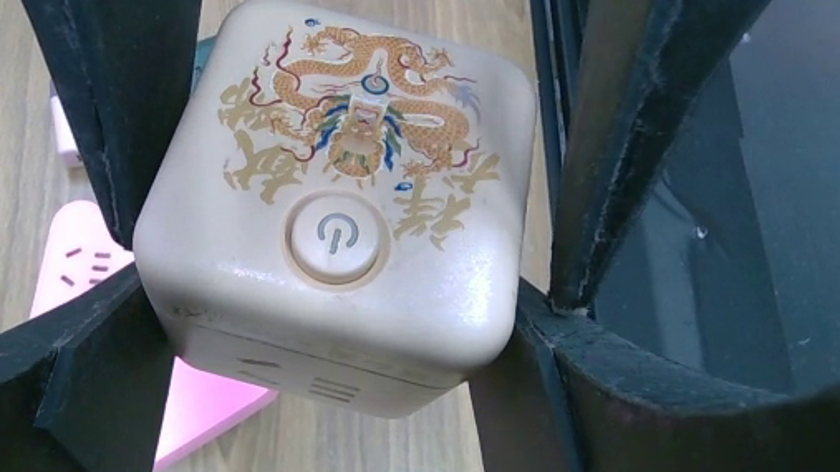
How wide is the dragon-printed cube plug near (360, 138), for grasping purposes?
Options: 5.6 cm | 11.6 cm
5.6 cm
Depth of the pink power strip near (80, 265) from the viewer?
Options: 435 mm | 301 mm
301 mm
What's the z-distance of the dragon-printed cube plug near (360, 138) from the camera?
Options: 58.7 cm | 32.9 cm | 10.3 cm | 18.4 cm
10.3 cm
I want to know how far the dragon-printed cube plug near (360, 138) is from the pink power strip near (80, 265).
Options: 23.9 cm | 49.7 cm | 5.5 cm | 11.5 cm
23.9 cm
